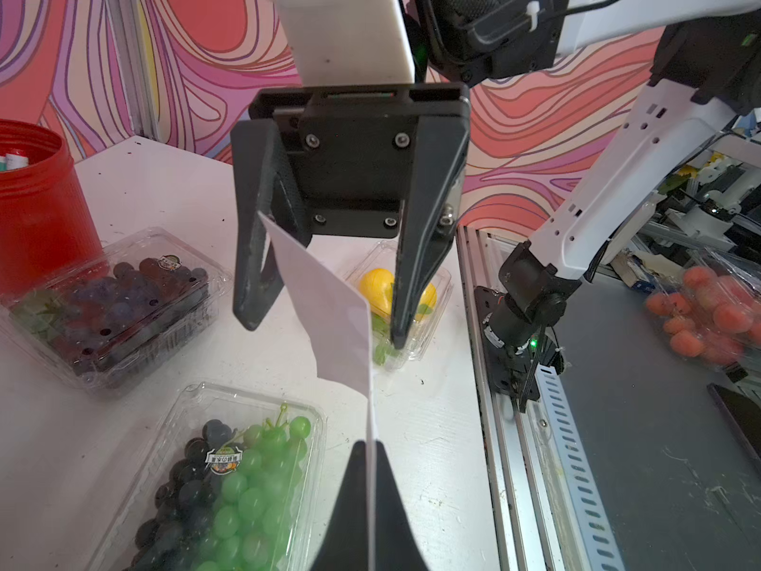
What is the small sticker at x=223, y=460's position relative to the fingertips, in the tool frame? 10.8 cm to the left, 13.5 cm down, 9.5 cm forward
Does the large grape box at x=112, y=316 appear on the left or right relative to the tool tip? Left
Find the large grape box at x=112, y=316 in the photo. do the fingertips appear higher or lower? Lower
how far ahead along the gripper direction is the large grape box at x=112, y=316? ~18.8 cm
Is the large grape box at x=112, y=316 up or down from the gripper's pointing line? Down
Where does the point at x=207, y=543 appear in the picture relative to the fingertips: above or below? Below
